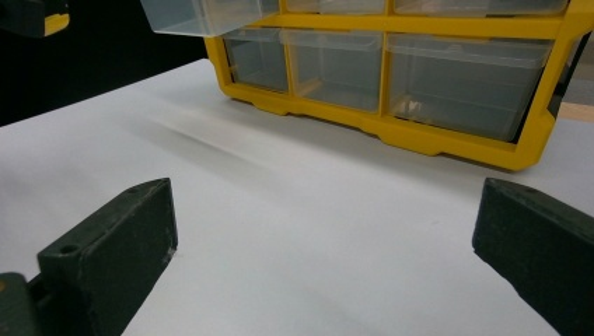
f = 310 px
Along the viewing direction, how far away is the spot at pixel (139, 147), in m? That's 0.368m.
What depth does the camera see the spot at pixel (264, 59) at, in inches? Somewhere near 15.3in.
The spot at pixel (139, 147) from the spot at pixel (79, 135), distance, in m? Around 0.123m, point to point.
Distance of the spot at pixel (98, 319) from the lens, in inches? That's 2.4in.
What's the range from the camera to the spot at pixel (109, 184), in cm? 30.7cm, roughly.
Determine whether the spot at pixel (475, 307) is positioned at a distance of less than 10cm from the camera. No
